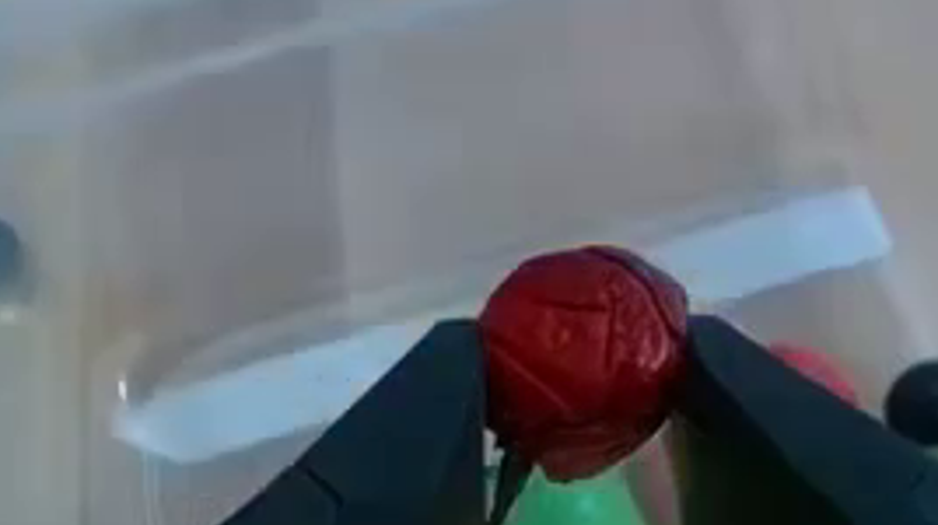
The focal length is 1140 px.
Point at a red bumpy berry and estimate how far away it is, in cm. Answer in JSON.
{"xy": [582, 323], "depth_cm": 9.5}
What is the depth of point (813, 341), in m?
0.17
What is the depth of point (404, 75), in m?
0.20
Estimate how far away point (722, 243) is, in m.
0.18
